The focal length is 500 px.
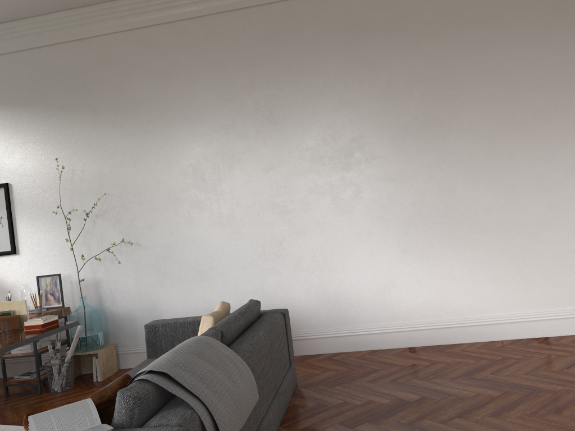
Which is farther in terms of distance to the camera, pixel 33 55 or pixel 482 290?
pixel 33 55

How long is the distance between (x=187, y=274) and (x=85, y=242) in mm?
1225

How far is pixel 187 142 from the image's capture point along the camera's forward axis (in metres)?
5.32

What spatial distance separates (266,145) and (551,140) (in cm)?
277

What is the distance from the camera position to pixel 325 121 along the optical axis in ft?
16.7

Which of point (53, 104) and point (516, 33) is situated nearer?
point (516, 33)

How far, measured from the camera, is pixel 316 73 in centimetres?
509

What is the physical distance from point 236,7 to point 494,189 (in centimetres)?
322

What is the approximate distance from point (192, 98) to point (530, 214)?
3.61 metres

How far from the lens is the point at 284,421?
11.3ft

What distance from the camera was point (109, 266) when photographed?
548 cm

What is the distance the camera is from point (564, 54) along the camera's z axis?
4717 millimetres

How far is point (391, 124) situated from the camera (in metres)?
4.98

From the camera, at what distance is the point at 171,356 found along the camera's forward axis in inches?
90.9

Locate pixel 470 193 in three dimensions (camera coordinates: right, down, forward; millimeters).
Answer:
(1788, -323, 4871)

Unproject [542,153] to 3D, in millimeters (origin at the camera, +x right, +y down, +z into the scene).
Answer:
(2436, -698, 4763)

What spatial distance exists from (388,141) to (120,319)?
135 inches

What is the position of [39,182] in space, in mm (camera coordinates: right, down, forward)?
(-2794, -498, 5599)

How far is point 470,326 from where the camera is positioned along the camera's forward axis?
4877mm

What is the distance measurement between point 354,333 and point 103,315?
2753 millimetres

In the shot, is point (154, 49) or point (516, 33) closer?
point (516, 33)
